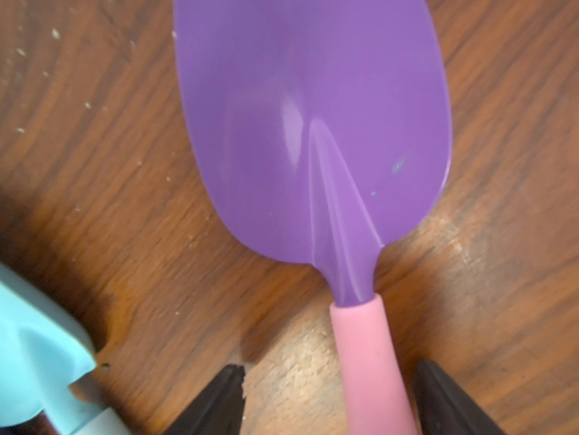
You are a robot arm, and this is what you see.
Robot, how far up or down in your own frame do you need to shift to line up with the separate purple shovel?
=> up 0.086 metres
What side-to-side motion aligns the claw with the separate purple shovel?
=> left 0.006 metres
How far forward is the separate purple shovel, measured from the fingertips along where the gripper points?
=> roughly 0.026 metres
